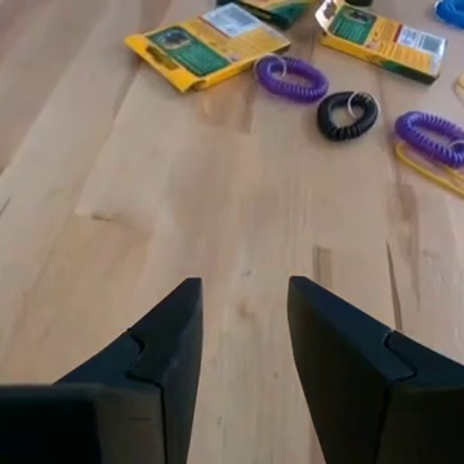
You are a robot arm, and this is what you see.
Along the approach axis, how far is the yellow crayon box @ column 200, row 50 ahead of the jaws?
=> 24.6 centimeters.
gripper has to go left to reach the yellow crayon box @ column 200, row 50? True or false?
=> True.
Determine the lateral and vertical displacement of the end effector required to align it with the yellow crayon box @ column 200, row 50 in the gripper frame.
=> Left 2.1 centimeters, up 7.0 centimeters.
